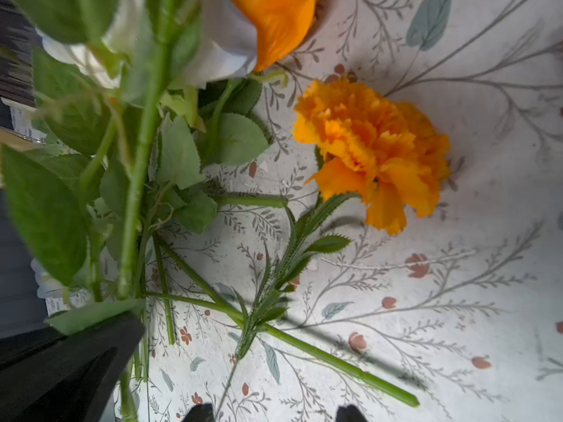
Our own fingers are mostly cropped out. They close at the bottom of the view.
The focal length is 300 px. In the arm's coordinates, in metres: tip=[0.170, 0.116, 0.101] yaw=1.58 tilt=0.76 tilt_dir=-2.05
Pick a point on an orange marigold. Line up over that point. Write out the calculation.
Orange marigold: pixel (370, 143)
Going straight down, the gripper lands at: (387, 329)
Error right in the image: about 0.005 m (measured parallel to the ground, though from here the point appears left of the landing spot)
Error up in the image: about 0.087 m
Image right, in the arm's axes = (cos(yaw), sin(yaw)) = (cos(1.58), sin(1.58)) = (-0.009, 1.000)
Image up, in the arm's axes = (-sin(yaw), cos(yaw)) = (-1.000, -0.009)
Move = error right * image right + error up * image up = 0.005 * (-0.009, 1.000) + 0.087 * (-1.000, -0.009) = (-0.087, 0.004) m
Target = tip + move = (0.170, 0.116) + (-0.087, 0.004) = (0.083, 0.120) m
Distance to move = sqrt((-0.087)^2 + 0.004^2) = 0.087 m
Lined up before moving (within 0.02 m)? 0.087 >= 0.02, so no
